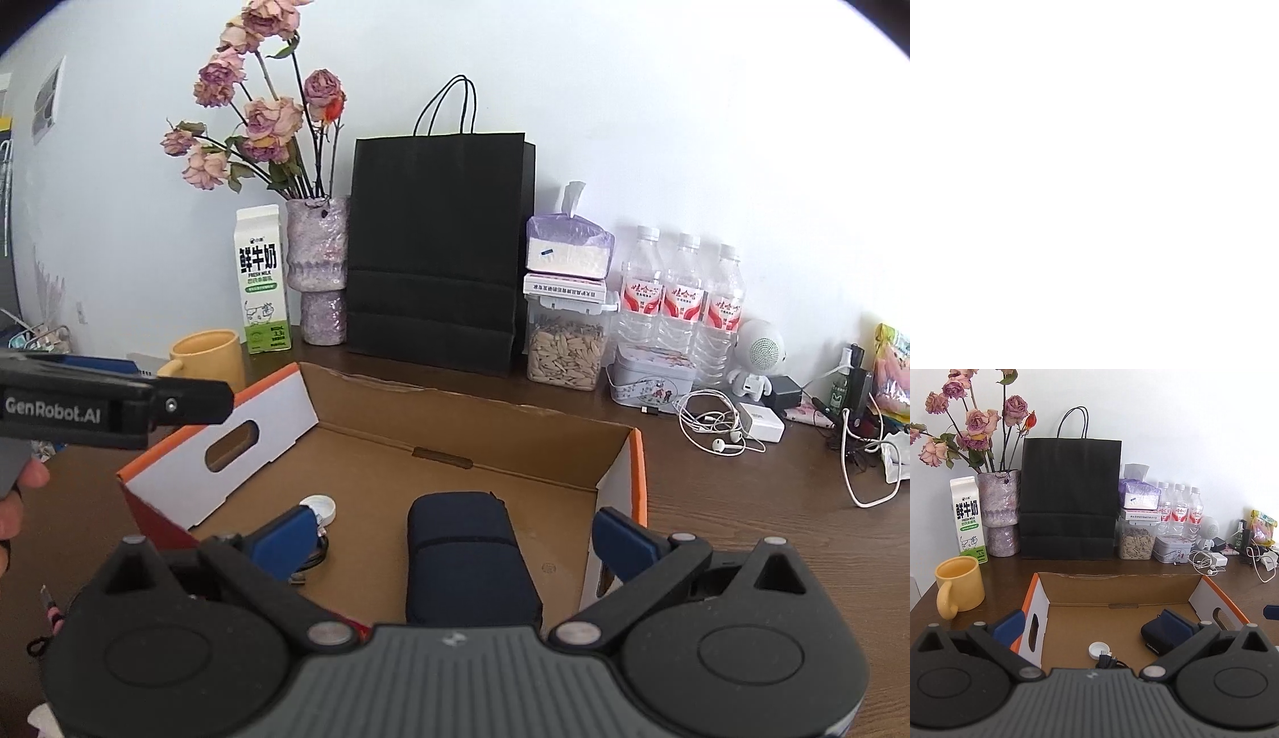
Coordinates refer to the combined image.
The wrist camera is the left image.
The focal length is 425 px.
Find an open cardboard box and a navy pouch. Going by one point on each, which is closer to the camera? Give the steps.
Open cardboard box: at (455, 443), depth ≈ 38.3 cm
Navy pouch: at (467, 557), depth ≈ 24.0 cm
Compare the depths: 24.0 < 38.3
Answer: navy pouch
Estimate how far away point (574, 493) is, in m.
0.351
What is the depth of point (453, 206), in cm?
50.1
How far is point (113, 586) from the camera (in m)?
0.057
